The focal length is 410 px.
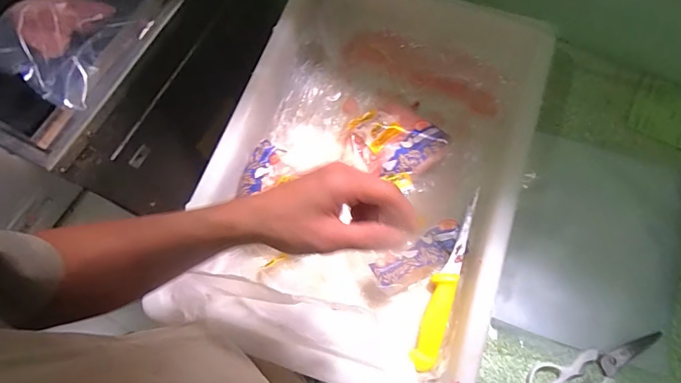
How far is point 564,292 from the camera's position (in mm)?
548

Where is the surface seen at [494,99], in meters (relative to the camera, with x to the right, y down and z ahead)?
(0.247, -0.147, 0.631)

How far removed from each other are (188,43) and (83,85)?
0.614ft

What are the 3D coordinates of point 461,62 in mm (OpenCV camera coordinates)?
(204, -214, 663)

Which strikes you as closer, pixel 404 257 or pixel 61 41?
pixel 404 257

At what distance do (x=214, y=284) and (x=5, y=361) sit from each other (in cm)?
23.6

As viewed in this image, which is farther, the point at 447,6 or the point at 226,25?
the point at 226,25

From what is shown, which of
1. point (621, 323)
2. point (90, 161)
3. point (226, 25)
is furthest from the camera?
point (226, 25)

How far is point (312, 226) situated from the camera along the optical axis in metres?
0.320

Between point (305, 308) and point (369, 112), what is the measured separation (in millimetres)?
312

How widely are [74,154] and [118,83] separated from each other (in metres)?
0.132

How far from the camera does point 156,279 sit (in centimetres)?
38.1

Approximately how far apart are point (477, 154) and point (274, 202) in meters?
0.374

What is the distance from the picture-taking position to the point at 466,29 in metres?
0.652

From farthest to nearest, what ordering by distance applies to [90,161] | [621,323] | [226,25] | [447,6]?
[226,25] → [90,161] → [447,6] → [621,323]

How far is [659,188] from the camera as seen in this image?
579 millimetres

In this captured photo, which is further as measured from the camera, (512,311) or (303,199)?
(512,311)

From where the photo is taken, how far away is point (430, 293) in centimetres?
56.1

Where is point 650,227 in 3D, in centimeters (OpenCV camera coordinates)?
(46.1, 5.3, 56.3)

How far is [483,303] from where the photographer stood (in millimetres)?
490

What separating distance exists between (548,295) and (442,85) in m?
0.363

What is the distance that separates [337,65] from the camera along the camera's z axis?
2.286 ft

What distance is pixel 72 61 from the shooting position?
722mm
